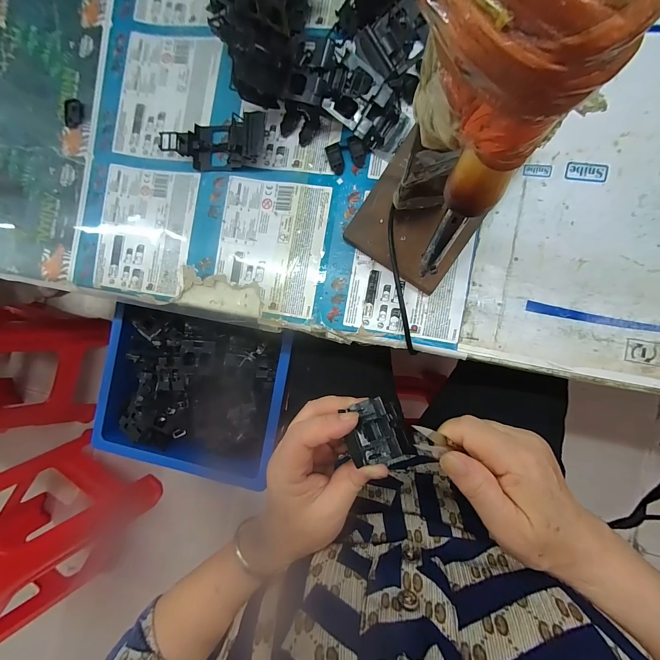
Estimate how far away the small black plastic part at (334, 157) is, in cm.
29.8
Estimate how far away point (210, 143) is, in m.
0.296
